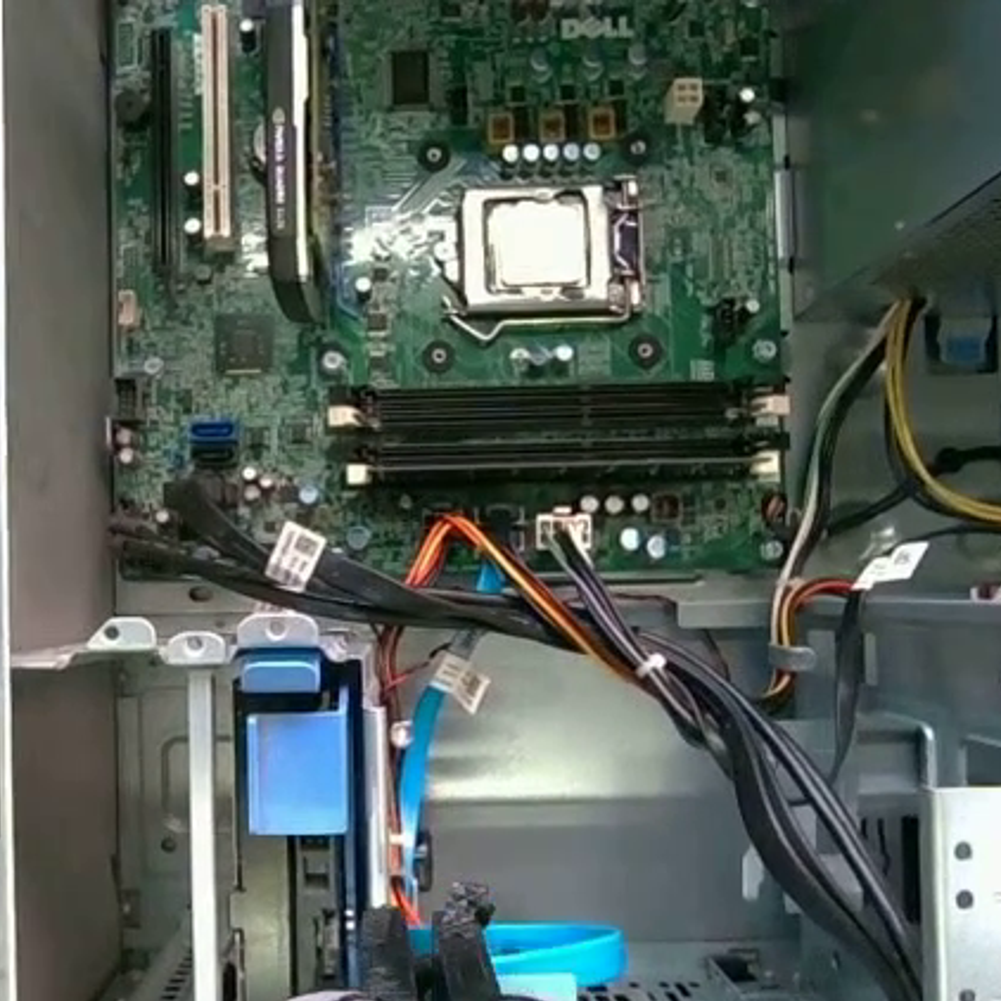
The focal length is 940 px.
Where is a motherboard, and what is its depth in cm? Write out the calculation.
Pixel: (444, 254)
Edges: (117, 288), (779, 288)
Size in the image = 779 - 117 = 662 px
True size: about 24.3 cm
Depth = focal length * true size / size in the image = 940 * 24.3 / 662 = 34.5 cm
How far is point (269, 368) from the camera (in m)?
0.343
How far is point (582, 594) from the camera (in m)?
0.293
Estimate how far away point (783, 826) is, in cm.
24.0
